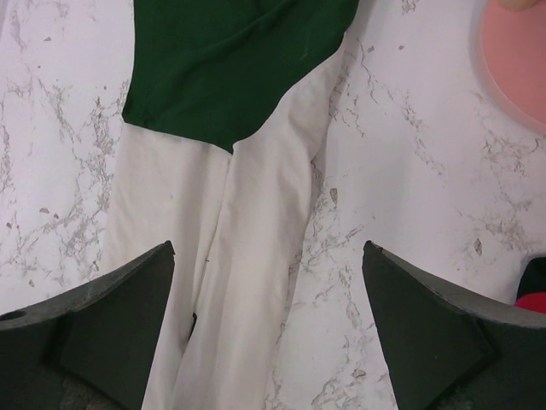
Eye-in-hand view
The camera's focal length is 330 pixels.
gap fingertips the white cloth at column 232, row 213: 0.193 meters
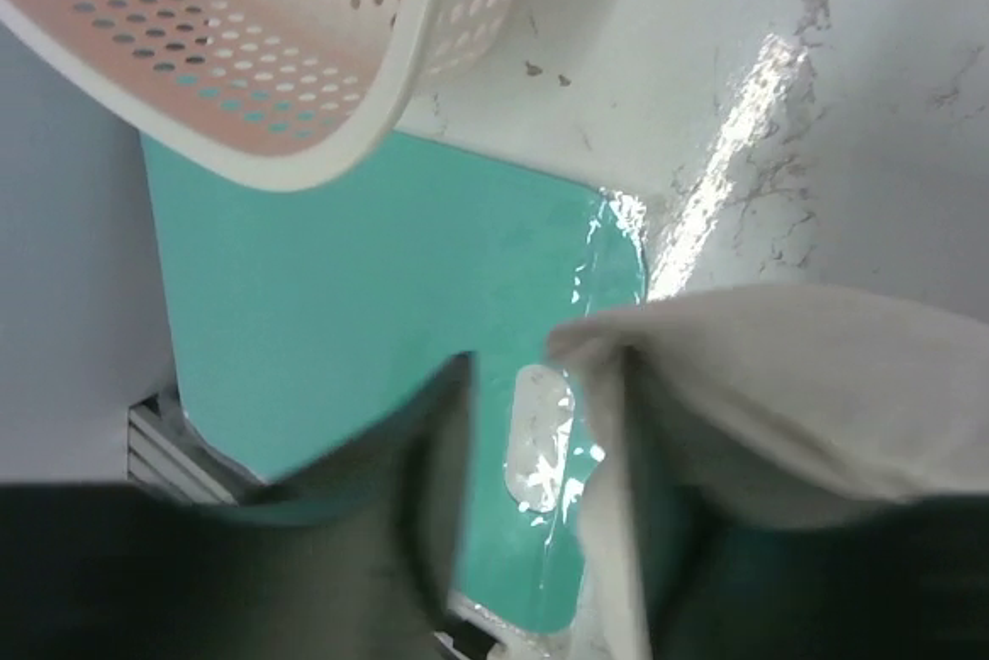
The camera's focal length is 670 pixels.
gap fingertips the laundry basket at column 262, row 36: 0.214 meters
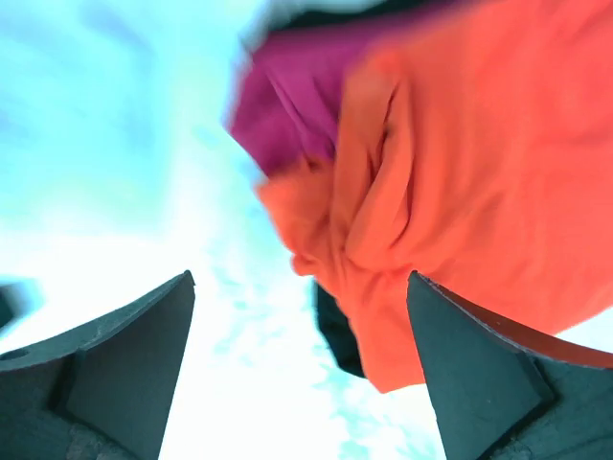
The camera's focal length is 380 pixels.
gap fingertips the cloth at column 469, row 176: 0.126 meters
